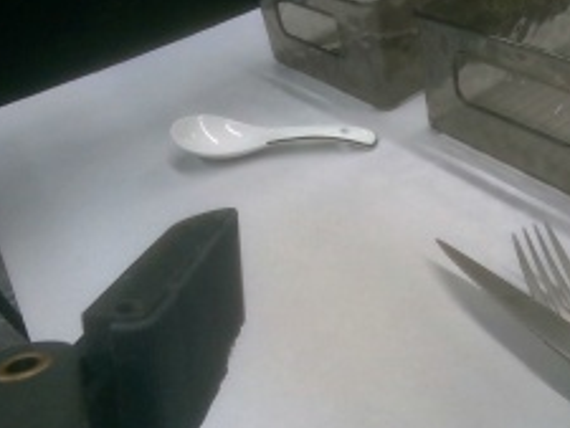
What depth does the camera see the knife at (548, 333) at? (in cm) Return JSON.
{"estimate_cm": 19.8}
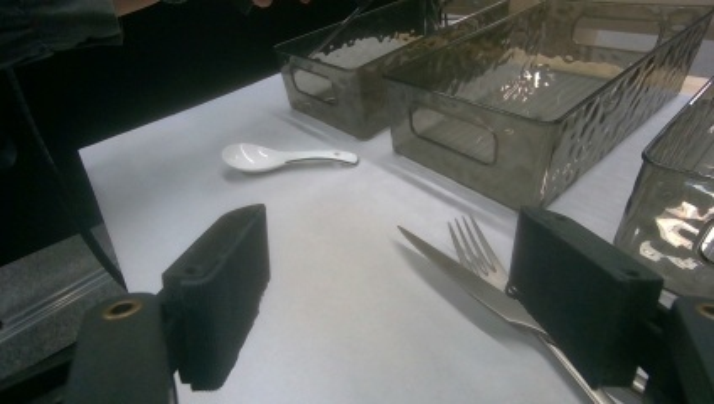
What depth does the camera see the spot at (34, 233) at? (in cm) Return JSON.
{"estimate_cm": 115.2}
